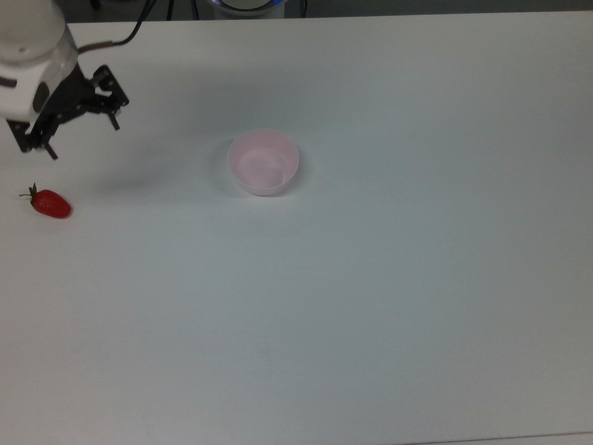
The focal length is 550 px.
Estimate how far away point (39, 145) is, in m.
0.72
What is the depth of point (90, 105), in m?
0.71
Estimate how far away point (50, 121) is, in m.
0.70
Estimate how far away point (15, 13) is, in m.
0.51
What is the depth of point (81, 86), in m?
0.66
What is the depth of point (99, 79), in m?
0.70
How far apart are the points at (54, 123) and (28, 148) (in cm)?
5.2
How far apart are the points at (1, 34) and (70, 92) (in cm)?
11.9
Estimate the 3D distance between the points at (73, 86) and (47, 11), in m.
0.11
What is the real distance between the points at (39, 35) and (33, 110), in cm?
7.7
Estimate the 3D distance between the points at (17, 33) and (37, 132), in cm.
21.3
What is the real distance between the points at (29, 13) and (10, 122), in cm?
19.1
